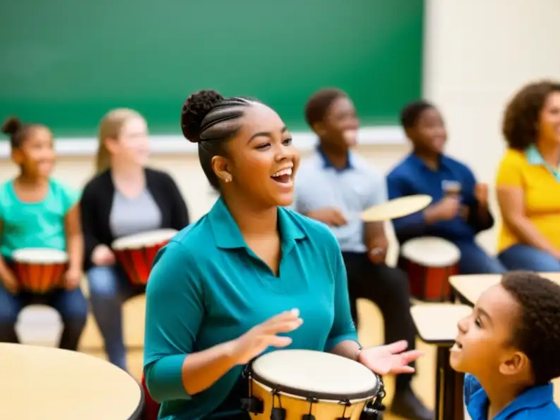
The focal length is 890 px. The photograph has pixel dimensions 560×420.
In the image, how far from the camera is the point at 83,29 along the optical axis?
197 inches

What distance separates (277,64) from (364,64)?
0.52m

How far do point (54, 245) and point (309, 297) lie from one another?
225 cm

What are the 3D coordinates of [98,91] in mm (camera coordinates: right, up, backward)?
(-1036, 676, -5077)

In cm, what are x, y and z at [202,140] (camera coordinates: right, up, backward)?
(-16, 15, -188)

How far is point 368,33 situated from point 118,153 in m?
1.94

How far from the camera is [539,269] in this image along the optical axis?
3.61m

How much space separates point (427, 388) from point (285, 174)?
2.31m

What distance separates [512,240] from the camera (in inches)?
151

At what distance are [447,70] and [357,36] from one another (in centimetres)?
58

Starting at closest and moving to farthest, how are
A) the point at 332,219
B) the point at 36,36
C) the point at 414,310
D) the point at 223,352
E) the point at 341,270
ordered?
the point at 223,352
the point at 341,270
the point at 414,310
the point at 332,219
the point at 36,36

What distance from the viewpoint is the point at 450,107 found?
5.40 meters

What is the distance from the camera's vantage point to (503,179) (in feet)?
12.5

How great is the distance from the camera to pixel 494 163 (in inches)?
216

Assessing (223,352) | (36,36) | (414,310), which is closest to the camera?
(223,352)

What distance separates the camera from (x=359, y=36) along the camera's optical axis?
5.27 m

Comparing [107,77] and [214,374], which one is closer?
[214,374]

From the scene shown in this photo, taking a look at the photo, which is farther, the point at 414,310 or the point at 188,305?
the point at 414,310

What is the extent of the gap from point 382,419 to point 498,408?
0.34 meters

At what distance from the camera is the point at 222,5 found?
5.13 m

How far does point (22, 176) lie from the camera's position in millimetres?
3863

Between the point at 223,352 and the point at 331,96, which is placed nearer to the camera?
the point at 223,352

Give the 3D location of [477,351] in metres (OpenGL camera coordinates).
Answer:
(0.41, -0.29, -1.86)
